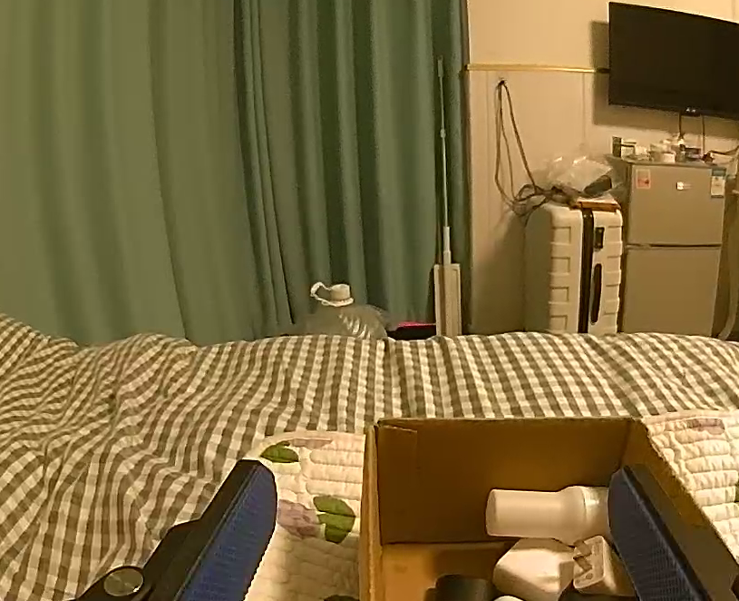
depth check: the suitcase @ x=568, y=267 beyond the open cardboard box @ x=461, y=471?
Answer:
Yes
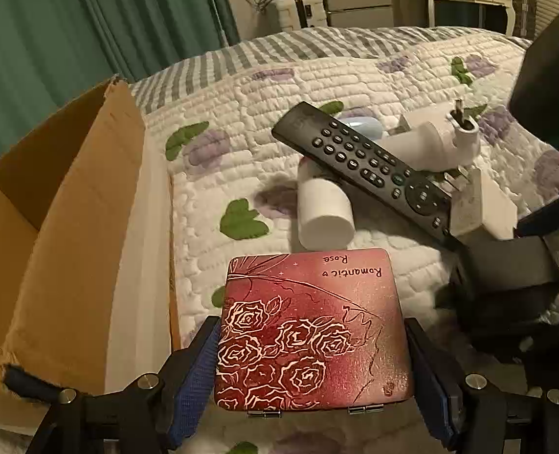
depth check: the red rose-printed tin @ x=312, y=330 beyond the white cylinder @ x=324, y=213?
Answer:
No
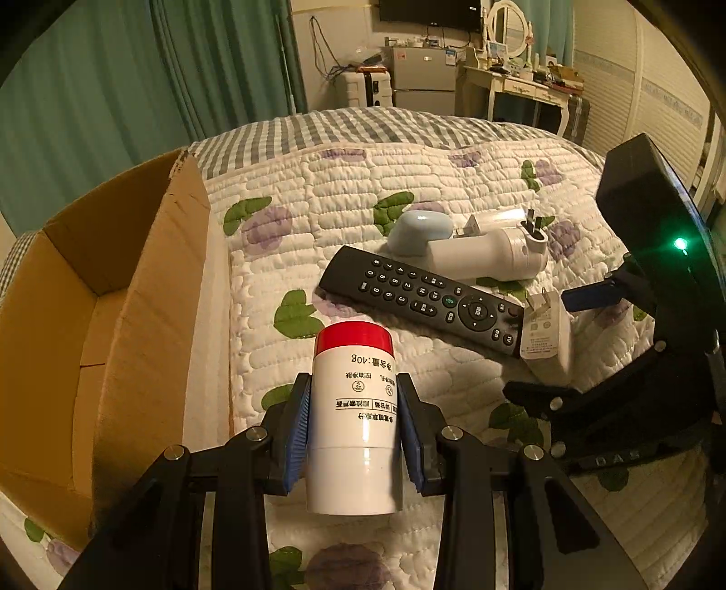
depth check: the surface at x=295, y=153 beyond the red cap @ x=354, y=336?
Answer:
Yes
